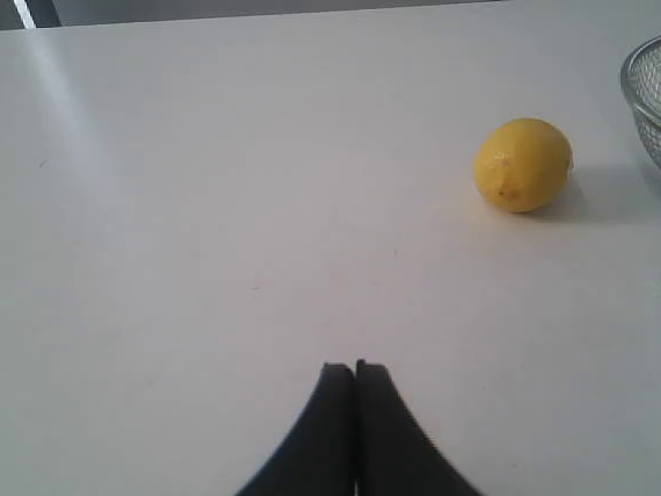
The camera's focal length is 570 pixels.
To pick up the lemon at x=523, y=164, how wide is it across? Roughly is fine. Tell me briefly.
Answer:
My estimate is 6 centimeters.
How far away does the lemon at x=523, y=164 sit from the point where this was shot? Roughly is fine. Tell me briefly.
Answer:
It's 34 centimeters away.
